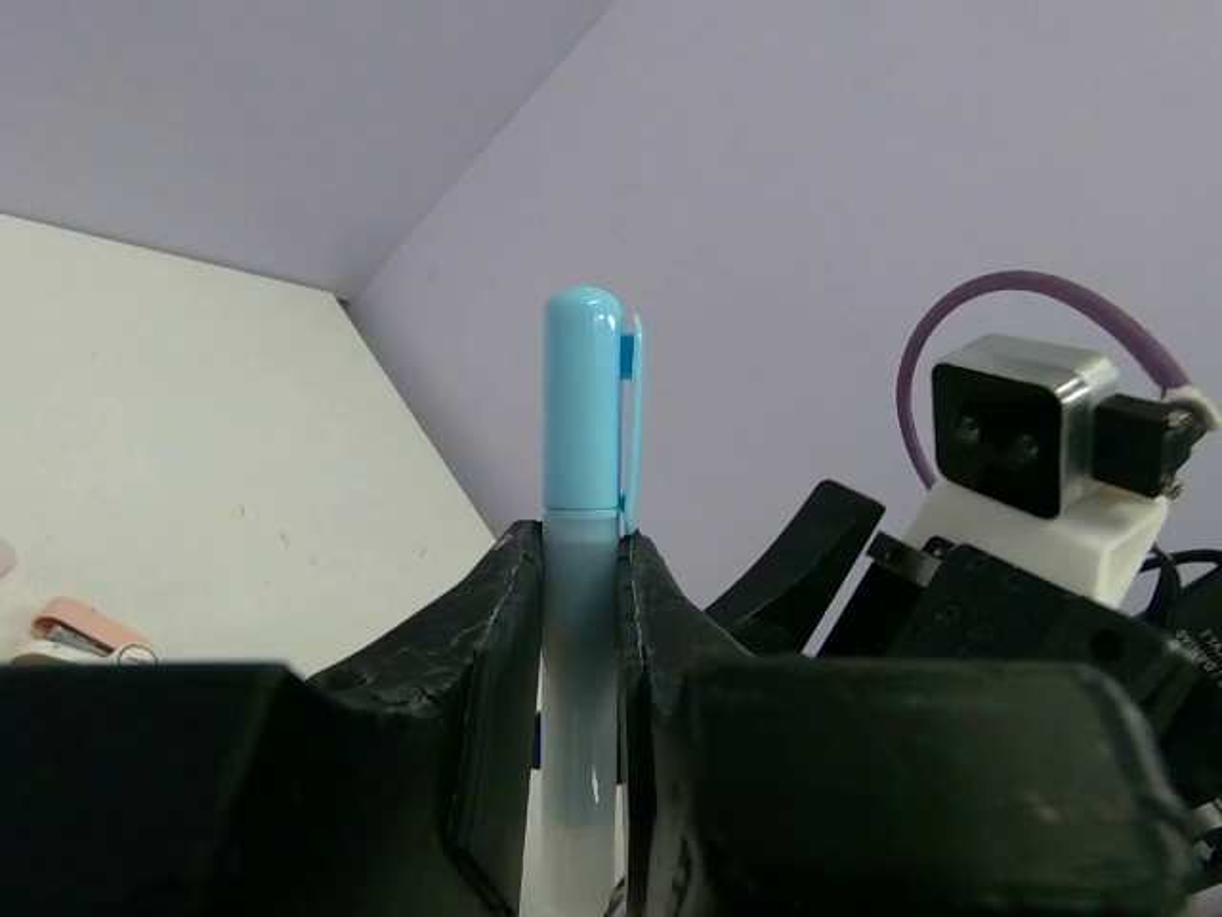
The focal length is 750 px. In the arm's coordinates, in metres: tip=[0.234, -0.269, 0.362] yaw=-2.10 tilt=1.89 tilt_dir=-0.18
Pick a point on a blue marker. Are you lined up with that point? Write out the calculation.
Blue marker: pixel (592, 354)
Spot straight below the gripper: (580, 549)
Gap right in the picture: about -0.026 m
Gap up in the picture: about 0.000 m
Picture right, in the arm's axes = (cos(yaw), sin(yaw)) = (cos(-2.10), sin(-2.10)) = (-0.505, -0.863)
Picture up, in the arm's axes = (-sin(yaw), cos(yaw)) = (0.863, -0.505)
Move = gap right * picture right + gap up * picture up = -0.026 * (-0.505, -0.863) + 0.000 * (0.863, -0.505) = (0.013, 0.022) m
Target = tip + move = (0.234, -0.269) + (0.013, 0.022) = (0.247, -0.247) m
Length of the move = sqrt(0.013^2 + 0.022^2) = 0.026 m
Lined up (within 0.02 m)? 0.026 >= 0.02, so no
